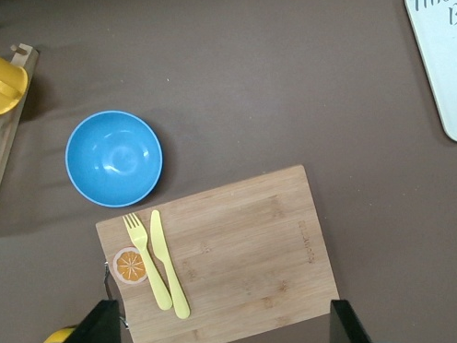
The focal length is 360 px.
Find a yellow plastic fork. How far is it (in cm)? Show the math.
Pixel: (135, 228)
Edges: (130, 214), (168, 309)
Span in the image = sqrt((168 - 130)^2 + (309 - 214)^2) = 102 px
Actual span ≈ 15.7 cm
Distance = focal length * actual span / span in the image = 360 * 15.7 / 102 = 55.4 cm
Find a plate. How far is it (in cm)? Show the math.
Pixel: (112, 152)
Edges: (65, 159), (161, 159)
Span in the image = 161 - 65 = 96 px
Actual span ≈ 13.1 cm
Distance = focal length * actual span / span in the image = 360 * 13.1 / 96 = 49.1 cm
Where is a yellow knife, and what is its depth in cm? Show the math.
Pixel: (158, 238)
Edges: (151, 215), (183, 318)
Span in the image = sqrt((183 - 151)^2 + (318 - 215)^2) = 108 px
Actual span ≈ 16.7 cm
Distance = focal length * actual span / span in the image = 360 * 16.7 / 108 = 55.7 cm
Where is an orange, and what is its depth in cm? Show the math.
Pixel: (129, 267)
Edges: (121, 249), (134, 283)
Span in the image = sqrt((134 - 121)^2 + (283 - 249)^2) = 36 px
Actual span ≈ 5.7 cm
Distance = focal length * actual span / span in the image = 360 * 5.7 / 36 = 57.0 cm
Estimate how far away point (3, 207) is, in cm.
54.9
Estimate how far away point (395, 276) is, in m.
0.569
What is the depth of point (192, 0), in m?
0.538
